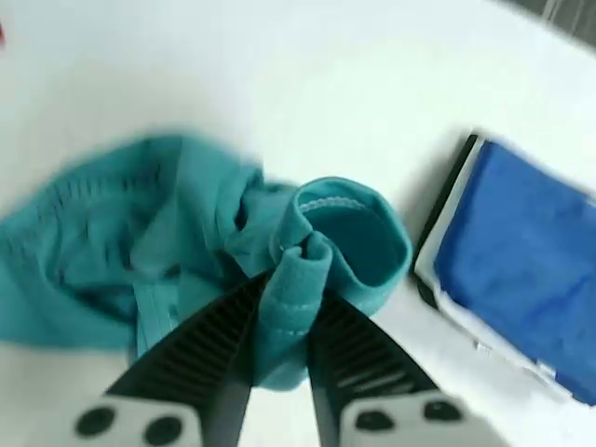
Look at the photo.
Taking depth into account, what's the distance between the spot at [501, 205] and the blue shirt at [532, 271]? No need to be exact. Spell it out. Two inches
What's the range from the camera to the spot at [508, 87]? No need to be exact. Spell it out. Fourteen inches
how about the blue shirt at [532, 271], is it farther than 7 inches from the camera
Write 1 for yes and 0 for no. 1
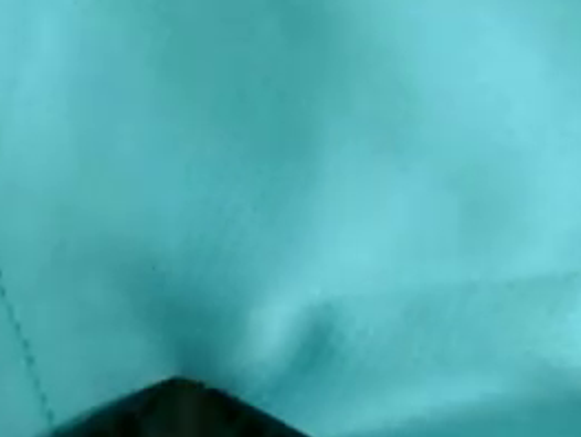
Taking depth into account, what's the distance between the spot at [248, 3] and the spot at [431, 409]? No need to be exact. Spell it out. Two inches
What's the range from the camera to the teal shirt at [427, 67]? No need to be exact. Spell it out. Five inches
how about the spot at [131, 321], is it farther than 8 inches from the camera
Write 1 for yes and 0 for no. 0
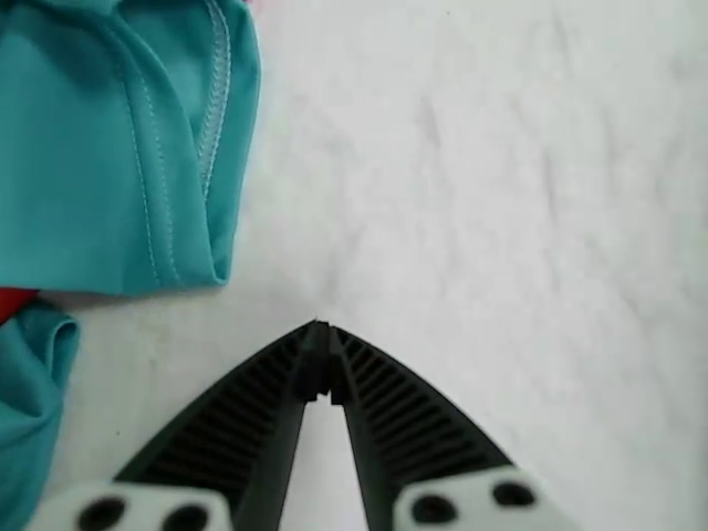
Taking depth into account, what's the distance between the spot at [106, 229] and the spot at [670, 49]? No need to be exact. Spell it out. Seven inches
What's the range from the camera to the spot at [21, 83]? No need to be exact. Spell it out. Five inches
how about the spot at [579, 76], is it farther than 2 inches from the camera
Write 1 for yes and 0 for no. 1
